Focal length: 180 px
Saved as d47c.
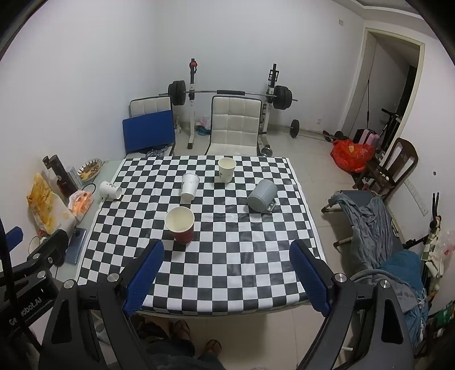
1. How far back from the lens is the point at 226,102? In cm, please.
roughly 126.6 centimetres
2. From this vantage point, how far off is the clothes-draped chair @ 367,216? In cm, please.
roughly 125.5 centimetres
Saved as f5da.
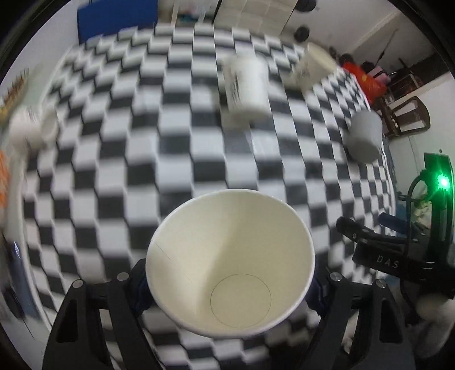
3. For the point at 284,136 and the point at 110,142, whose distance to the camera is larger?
the point at 284,136
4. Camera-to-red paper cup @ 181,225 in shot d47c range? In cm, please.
roughly 50.1 centimetres
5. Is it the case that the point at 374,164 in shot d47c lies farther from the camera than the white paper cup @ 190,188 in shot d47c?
yes
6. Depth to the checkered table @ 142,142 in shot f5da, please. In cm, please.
roughly 20.6 centimetres
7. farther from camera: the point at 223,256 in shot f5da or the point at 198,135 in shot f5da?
the point at 198,135 in shot f5da
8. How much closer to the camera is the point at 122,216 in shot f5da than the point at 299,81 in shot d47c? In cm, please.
181.6 centimetres
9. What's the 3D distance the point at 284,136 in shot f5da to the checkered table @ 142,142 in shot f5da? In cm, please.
roughly 21.7 centimetres
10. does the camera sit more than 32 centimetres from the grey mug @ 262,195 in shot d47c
yes
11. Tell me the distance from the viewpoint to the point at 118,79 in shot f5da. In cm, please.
roughly 20.4 centimetres
